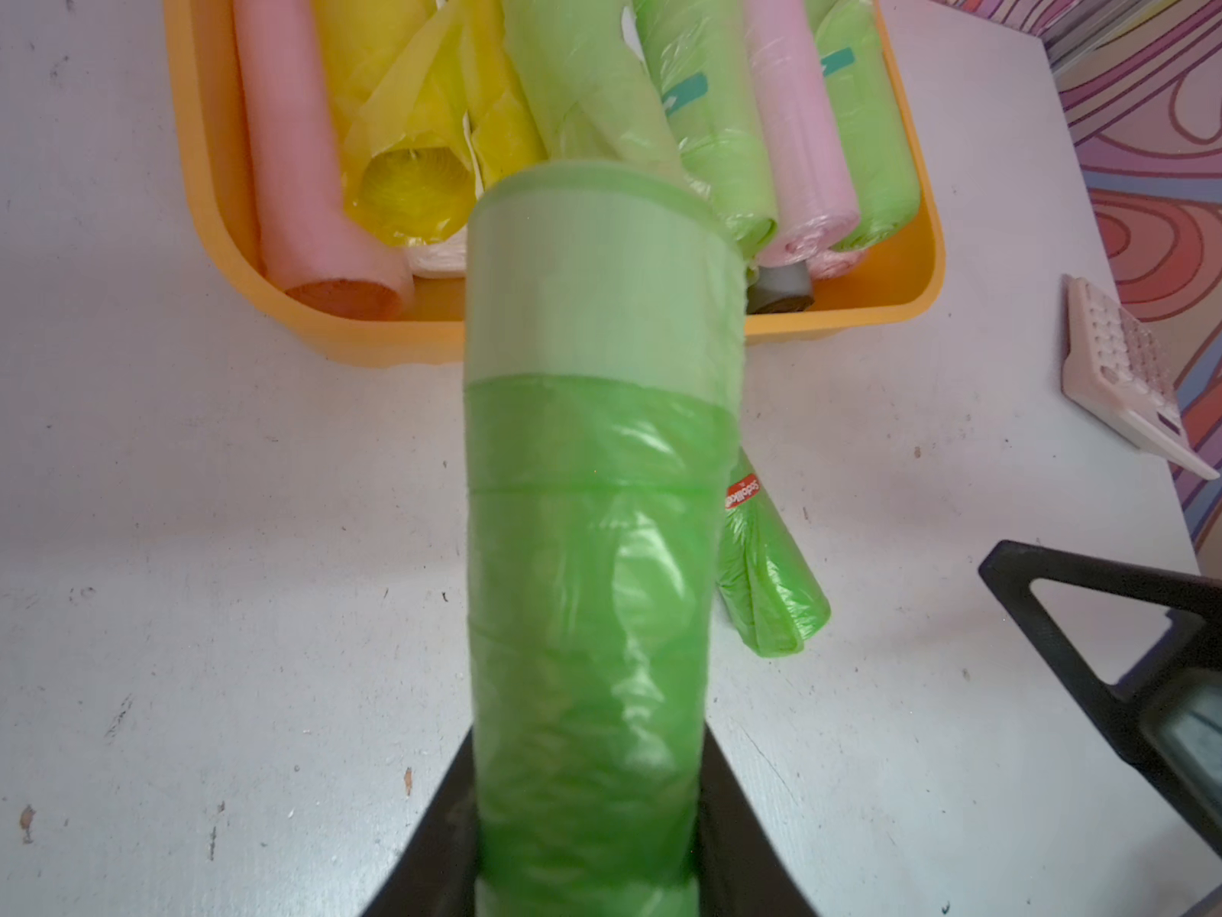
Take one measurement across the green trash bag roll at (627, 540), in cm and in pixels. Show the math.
Real size ≈ 3.4 cm
Opposite edges: (469, 537), (717, 543)
Size in the image = sqrt((717 - 469)^2 + (543 - 537)^2) = 248 px
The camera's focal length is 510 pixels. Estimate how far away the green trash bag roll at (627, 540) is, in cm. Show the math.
Distance = focal length * real size / size in the image = 510 * 3.4 / 248 = 7.0 cm
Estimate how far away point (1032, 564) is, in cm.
17.9
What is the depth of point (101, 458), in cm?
19.5
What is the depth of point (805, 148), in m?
0.232
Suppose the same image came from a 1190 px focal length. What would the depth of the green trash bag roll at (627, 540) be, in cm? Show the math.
Distance = focal length * real size / size in the image = 1190 * 3.4 / 248 = 16.3 cm
